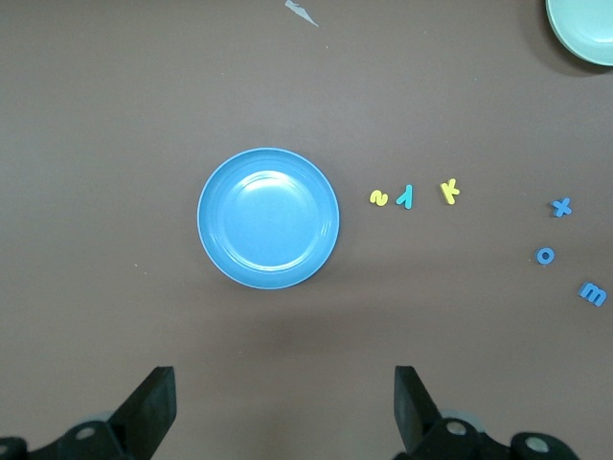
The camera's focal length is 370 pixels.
Input: So how far is the point at x=64, y=382 from the empty blue plate at x=269, y=218 (m)? Digits only.
Output: 0.410
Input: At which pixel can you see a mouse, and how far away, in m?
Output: mouse not visible
